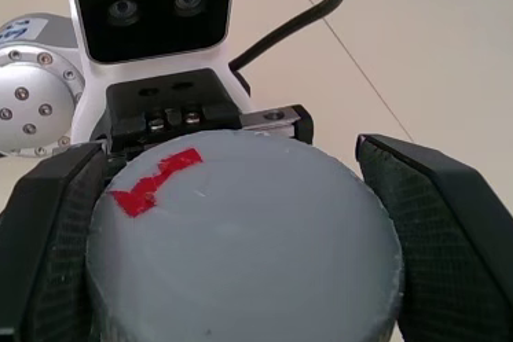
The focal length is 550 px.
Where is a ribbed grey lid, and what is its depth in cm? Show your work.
Pixel: (242, 245)
Opposite edges: (90, 284), (402, 284)
Apparent size = 402 - 90 = 312 px
True size ≈ 4.3 cm
Distance = focal length · true size / apparent size = 550 · 4.3 / 312 = 7.6 cm
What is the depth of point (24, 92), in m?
0.224
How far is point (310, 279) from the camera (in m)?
0.074
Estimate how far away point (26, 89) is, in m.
0.222
